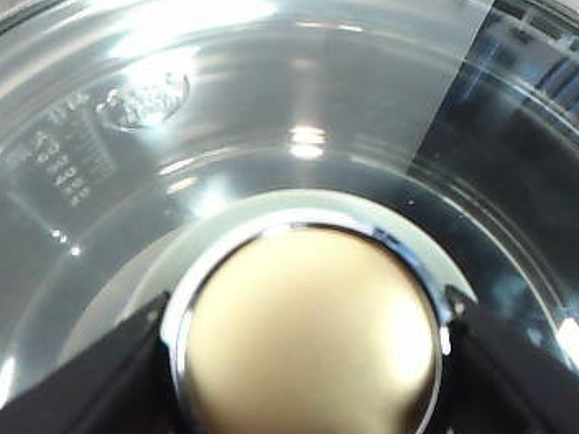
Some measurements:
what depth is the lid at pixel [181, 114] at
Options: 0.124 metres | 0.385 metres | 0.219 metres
0.219 metres

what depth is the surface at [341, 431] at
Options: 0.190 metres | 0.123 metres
0.123 metres

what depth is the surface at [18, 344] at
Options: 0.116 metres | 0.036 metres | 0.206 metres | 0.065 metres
0.116 metres

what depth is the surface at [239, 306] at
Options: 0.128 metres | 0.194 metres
0.128 metres

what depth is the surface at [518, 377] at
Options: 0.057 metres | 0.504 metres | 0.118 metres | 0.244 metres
0.118 metres

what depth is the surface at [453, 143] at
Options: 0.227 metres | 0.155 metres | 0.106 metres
0.227 metres

